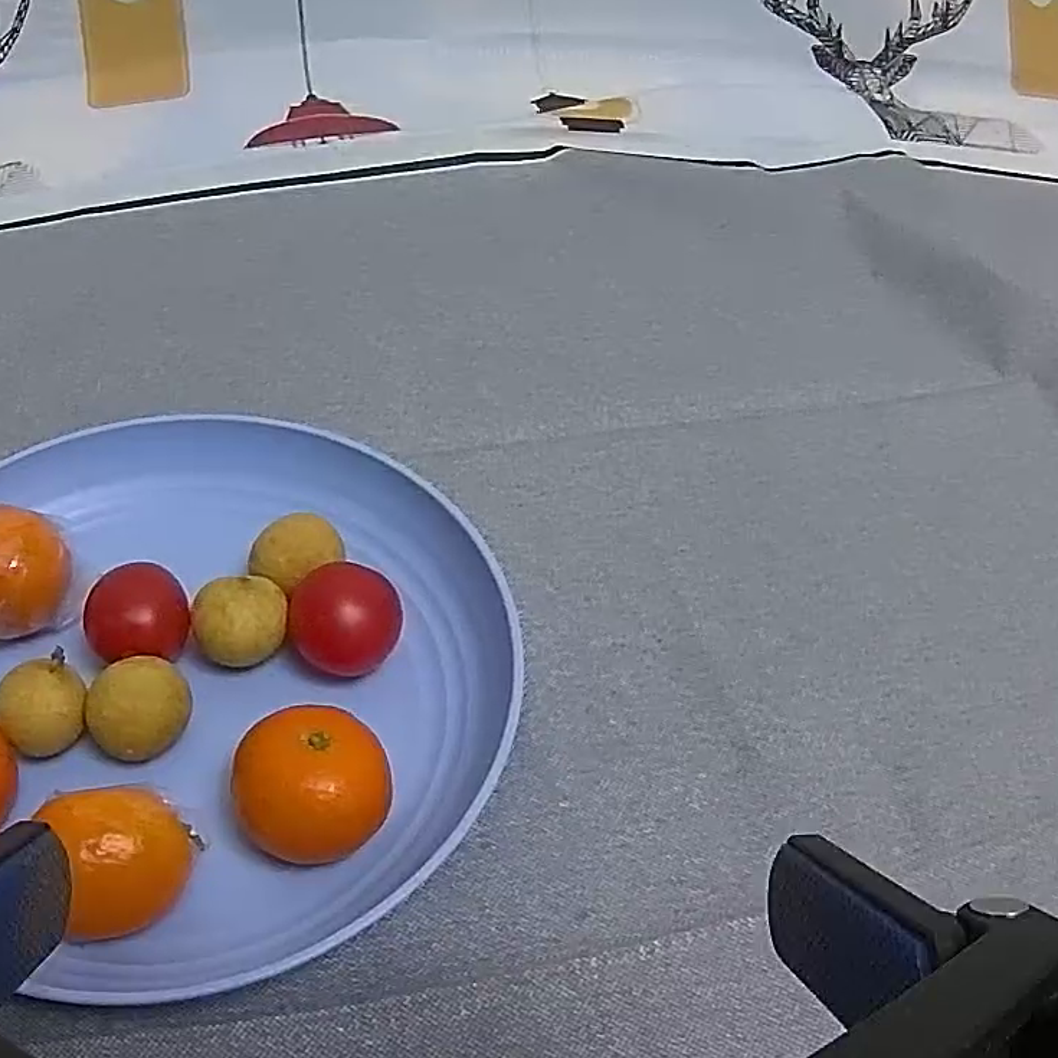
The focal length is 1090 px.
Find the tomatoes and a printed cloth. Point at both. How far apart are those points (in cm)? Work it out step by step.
Tomatoes: pixel (136, 609), depth ≈ 29.0 cm
Printed cloth: pixel (432, 39), depth ≈ 59.7 cm
Offset in the image plane ≈ 34.7 cm
Depth offset = 59.7 − 29.0 = 30.7 cm
Distance = √(offset in the image plane² + depth offset²) = √(34.7² + 30.7²) = 46.3 cm
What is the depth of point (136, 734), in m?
0.276
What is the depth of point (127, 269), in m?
0.465
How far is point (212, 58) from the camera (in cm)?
58.4
